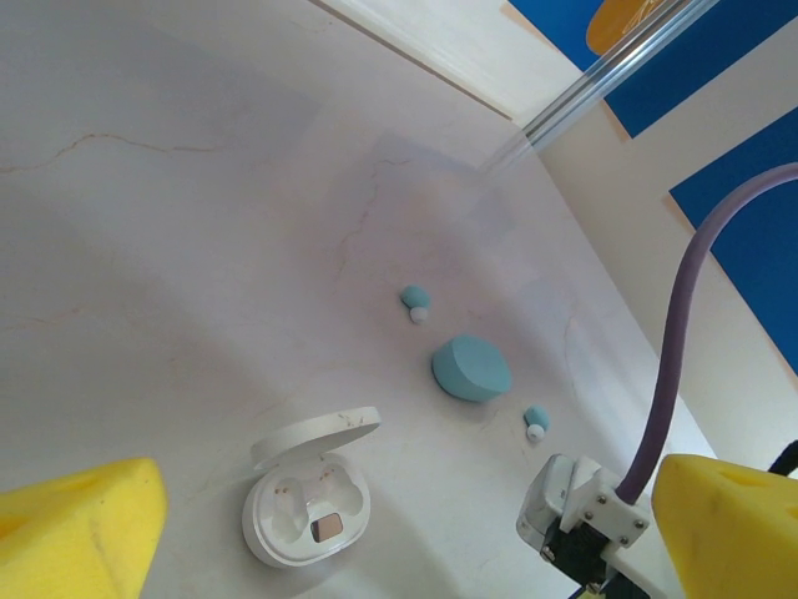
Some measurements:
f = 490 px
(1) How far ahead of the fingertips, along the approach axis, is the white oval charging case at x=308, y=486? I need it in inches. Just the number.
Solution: 3.3
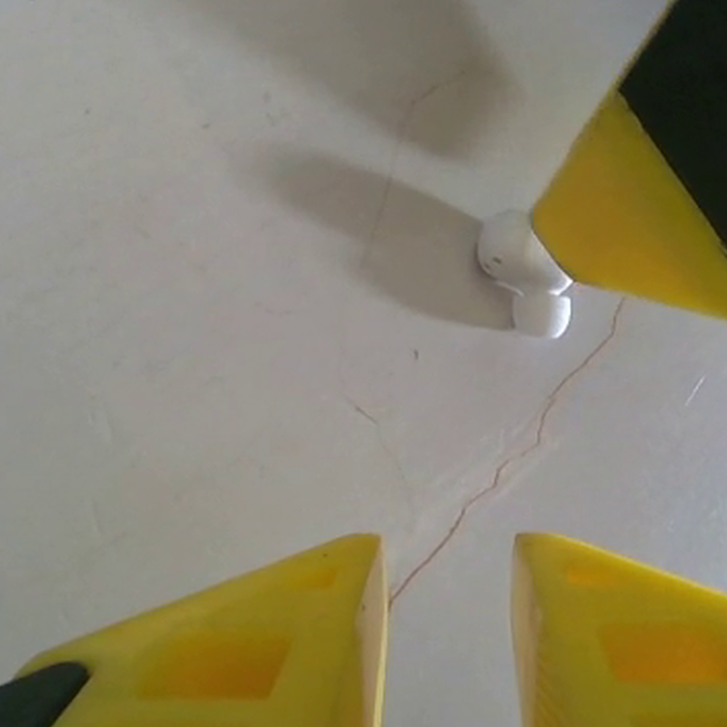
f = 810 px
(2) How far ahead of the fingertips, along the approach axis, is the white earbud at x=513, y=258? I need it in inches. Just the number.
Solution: 3.2
